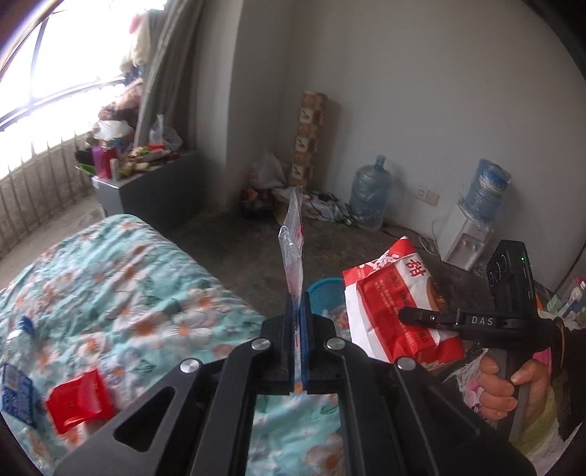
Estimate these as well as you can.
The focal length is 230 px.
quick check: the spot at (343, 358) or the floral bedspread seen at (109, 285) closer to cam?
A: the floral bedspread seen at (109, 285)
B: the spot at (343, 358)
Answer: B
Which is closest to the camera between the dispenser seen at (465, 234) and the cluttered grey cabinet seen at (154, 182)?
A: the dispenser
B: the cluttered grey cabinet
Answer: B
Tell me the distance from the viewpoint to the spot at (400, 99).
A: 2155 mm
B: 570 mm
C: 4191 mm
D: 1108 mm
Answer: D
